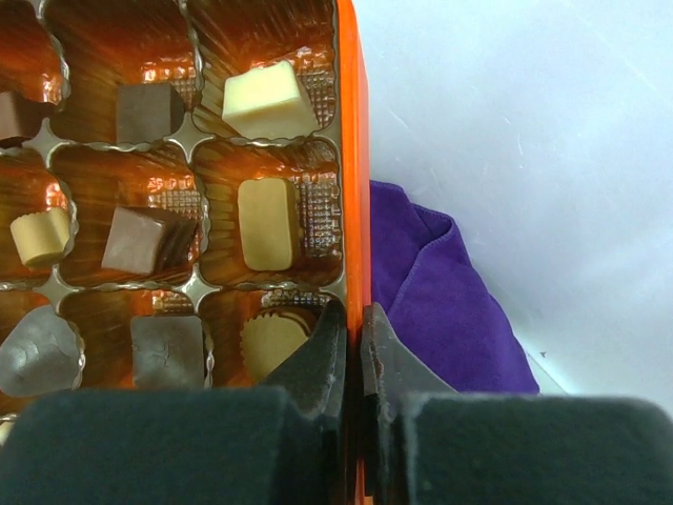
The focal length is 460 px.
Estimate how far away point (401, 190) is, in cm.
42.1
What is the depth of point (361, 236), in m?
0.119
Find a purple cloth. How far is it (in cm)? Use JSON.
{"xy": [448, 320], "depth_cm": 34.5}
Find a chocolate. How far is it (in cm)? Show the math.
Position in the image: (148, 102)
Endpoints: (117, 115), (184, 110)
Size in the image = √((184 - 117)² + (115 - 110)²) = 67 px
Actual size ≈ 2.4 cm
Depth = focal length × actual size / size in the image = 460 × 2.4 / 67 = 16.5 cm
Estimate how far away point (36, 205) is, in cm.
17.2
